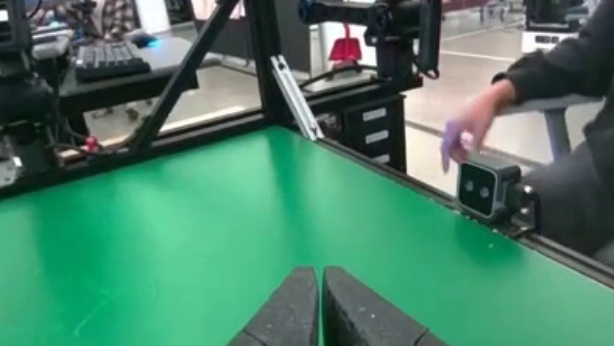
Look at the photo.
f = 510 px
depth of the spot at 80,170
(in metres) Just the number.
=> 0.682
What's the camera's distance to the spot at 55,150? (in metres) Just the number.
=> 0.676
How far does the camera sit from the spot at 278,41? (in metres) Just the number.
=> 0.775
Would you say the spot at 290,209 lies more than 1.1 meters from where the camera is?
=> No.
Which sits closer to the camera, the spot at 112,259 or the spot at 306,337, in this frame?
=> spot at 306,337
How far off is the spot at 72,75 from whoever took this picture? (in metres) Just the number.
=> 1.099
